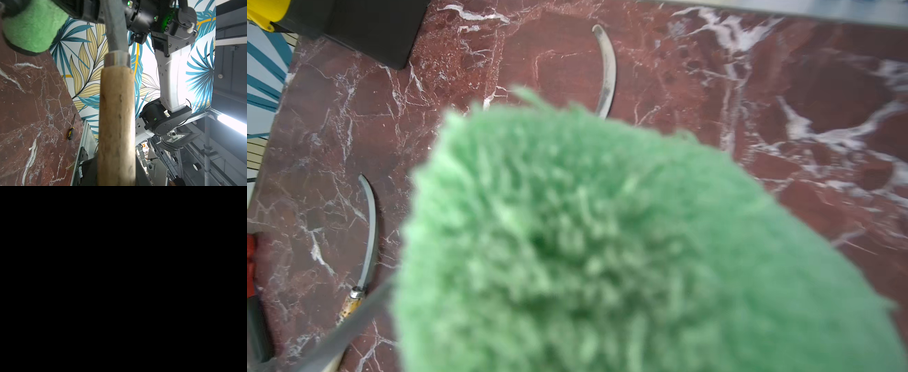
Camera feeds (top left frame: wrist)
In camera coordinates, the small screwdriver at (71, 131) has a depth of 43.2 centimeters.
In this image, the depth of the point at (9, 110) is roughly 21.4 centimeters.
Between the point at (33, 86) and the point at (86, 42), the lens is nearest to the point at (33, 86).
In this image, the depth of the point at (47, 143) is roughly 29.7 centimeters.
Of the point at (175, 43) and the point at (49, 118), the one farther from the camera is the point at (49, 118).
From where the picture was taken, the point at (128, 96) is about 5.6 centimeters away.
